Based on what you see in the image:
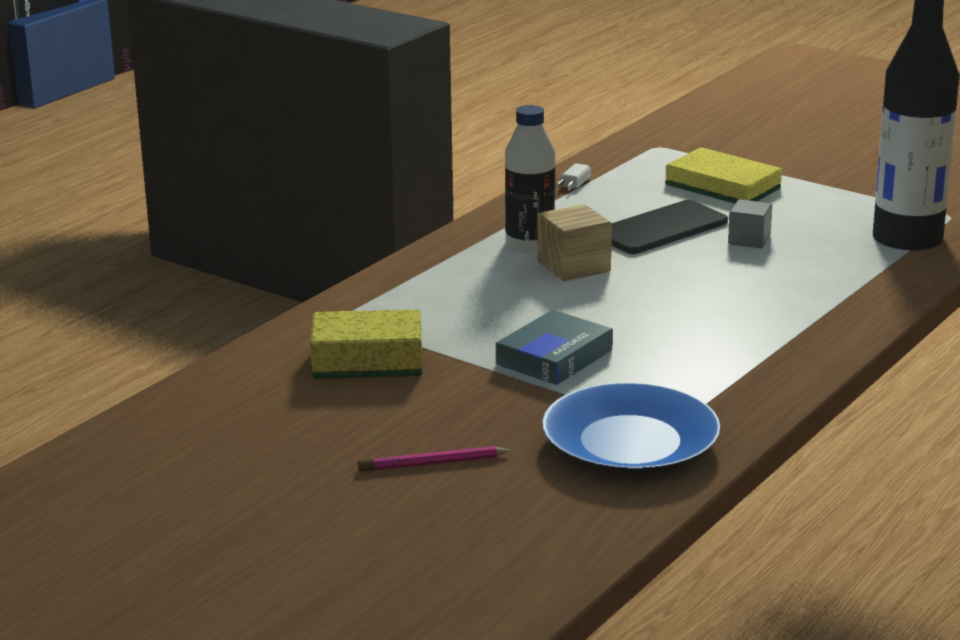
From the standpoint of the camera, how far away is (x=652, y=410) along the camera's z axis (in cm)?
173.3

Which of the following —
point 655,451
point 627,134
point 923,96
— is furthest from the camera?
point 627,134

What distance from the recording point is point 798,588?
263.7 centimetres

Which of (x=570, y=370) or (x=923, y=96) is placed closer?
(x=570, y=370)

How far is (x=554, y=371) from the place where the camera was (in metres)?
1.790

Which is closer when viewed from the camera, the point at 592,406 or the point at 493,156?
the point at 592,406

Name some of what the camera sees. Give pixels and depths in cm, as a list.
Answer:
- pencil (430, 458): 166.2 cm
- sponge (366, 344): 179.9 cm

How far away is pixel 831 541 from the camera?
2744 millimetres

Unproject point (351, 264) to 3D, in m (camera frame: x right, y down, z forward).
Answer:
(-0.225, -0.097, 3.377)

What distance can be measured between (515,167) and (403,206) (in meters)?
1.268

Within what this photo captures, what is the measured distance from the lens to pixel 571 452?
5.386 ft

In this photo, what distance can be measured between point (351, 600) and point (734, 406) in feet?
1.480

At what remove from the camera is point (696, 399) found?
1.725 m

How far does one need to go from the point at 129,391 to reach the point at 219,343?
217 millimetres

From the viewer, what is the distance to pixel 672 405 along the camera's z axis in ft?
5.676

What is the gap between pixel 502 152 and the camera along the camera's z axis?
4.170 m

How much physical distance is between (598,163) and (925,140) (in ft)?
1.449

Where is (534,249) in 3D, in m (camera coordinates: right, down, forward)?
(0.059, -0.076, 2.071)
